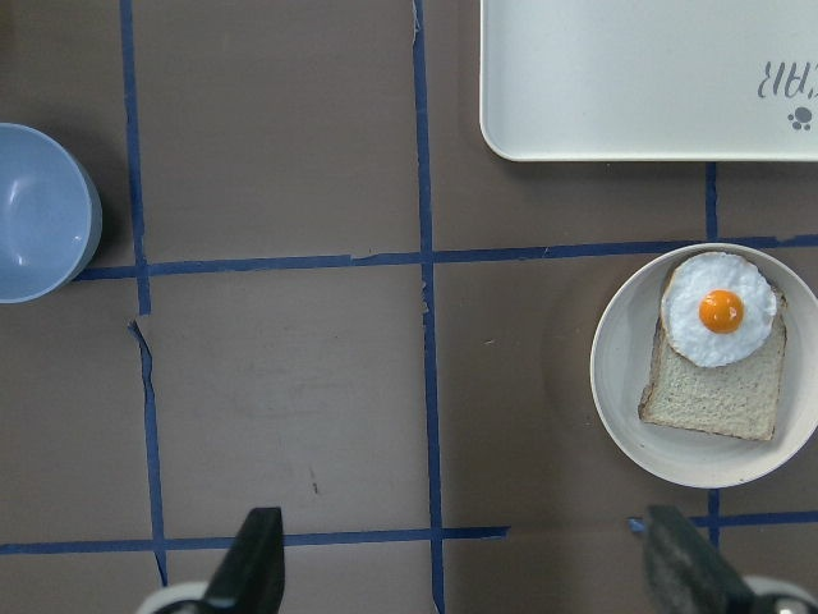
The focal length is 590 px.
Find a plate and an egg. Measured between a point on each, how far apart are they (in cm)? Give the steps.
Plate: at (685, 457), depth ~ 49.8 cm
Egg: at (720, 303), depth ~ 46.6 cm
Gap in the image plane ~ 13.0 cm
Depth gap = 49.8 - 46.6 = 3.2 cm
Straight-line distance = sqrt(gap in the image plane**2 + depth gap**2) = sqrt(13.0**2 + 3.2**2) = 13.4 cm
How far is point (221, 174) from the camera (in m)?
0.49
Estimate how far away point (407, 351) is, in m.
0.50
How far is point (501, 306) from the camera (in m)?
0.50
